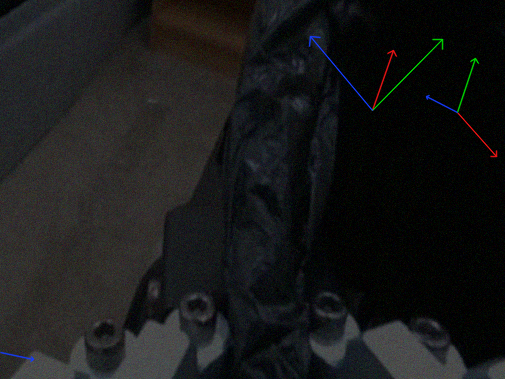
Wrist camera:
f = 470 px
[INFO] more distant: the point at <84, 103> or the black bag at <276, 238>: the point at <84, 103>
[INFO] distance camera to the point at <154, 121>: 94.8 centimeters
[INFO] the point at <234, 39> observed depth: 115.1 centimeters
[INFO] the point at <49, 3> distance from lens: 75.9 centimeters
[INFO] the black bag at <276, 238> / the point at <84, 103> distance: 90.7 centimeters
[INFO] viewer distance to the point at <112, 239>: 70.2 centimeters
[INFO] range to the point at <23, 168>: 74.7 centimeters
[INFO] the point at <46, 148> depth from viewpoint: 79.8 centimeters
